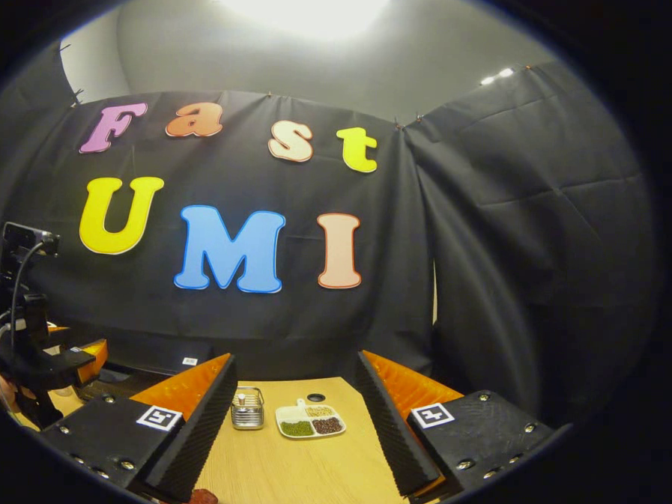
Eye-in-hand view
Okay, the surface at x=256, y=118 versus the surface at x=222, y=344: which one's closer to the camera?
the surface at x=222, y=344

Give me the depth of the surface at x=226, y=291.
26.1in

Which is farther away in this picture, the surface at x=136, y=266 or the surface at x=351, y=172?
the surface at x=351, y=172

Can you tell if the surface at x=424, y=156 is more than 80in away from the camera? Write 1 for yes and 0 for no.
0

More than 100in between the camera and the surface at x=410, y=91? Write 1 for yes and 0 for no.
0

